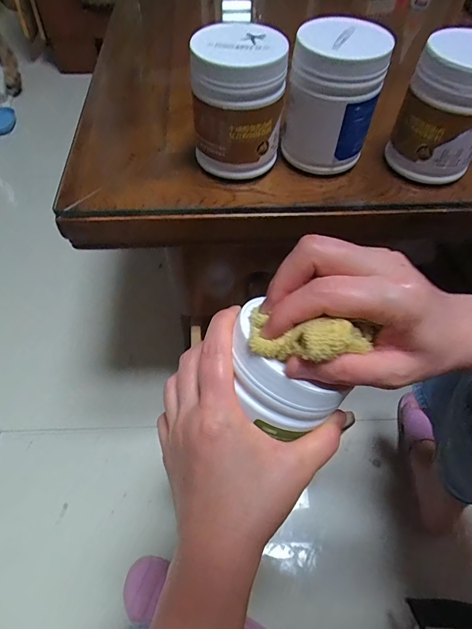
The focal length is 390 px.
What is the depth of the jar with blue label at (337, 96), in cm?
38.7
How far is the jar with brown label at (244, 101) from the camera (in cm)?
38.4
